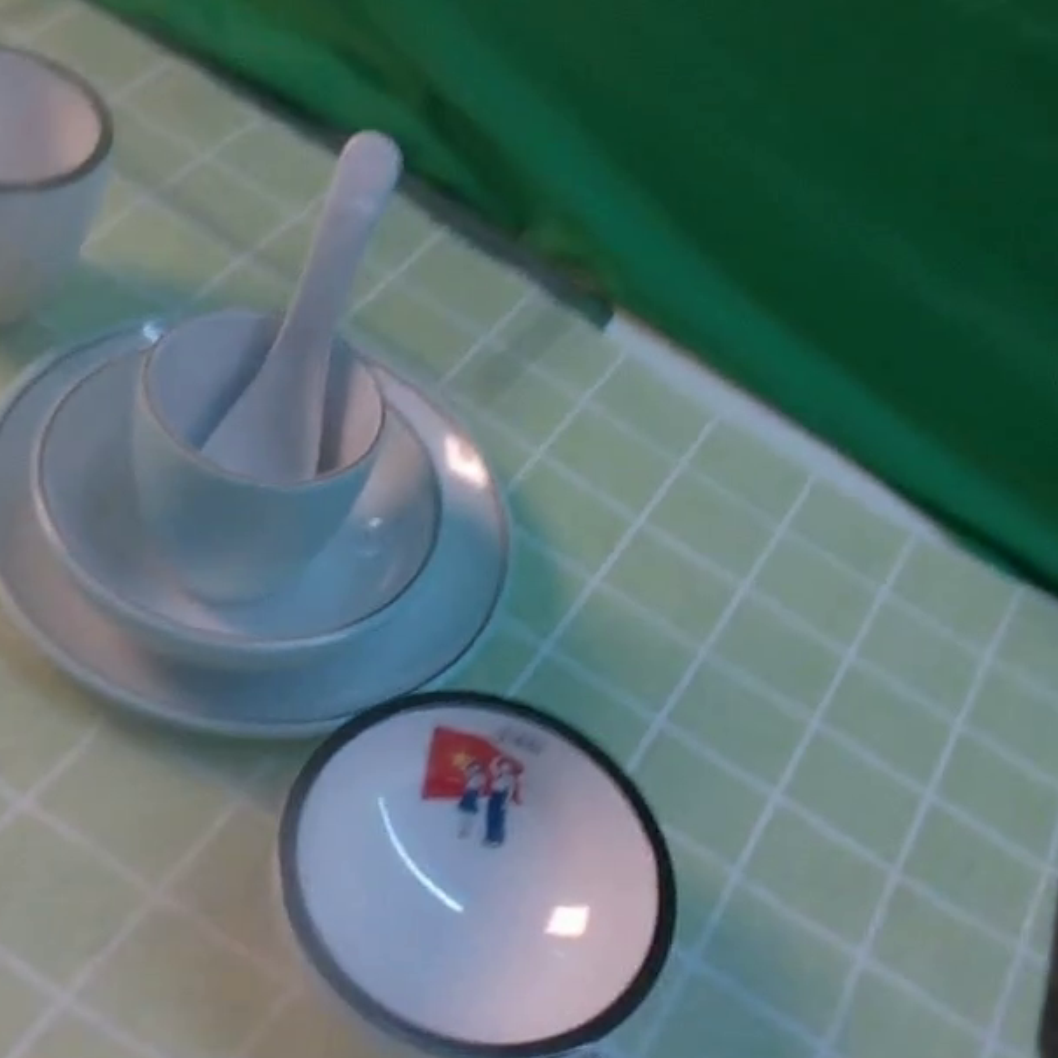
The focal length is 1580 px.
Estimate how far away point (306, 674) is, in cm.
50.1
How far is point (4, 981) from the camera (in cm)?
42.3
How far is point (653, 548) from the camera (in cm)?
61.0
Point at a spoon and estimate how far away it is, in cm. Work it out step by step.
Position in the image: (266, 443)
Edge pixels: (251, 478), (399, 161)
Size in the image = sqrt((399 - 251)^2 + (478 - 161)^2) = 350 px
Physical size: about 10.6 cm
Depth = focal length * physical size / size in the image = 1580 * 10.6 / 350 = 47.9 cm
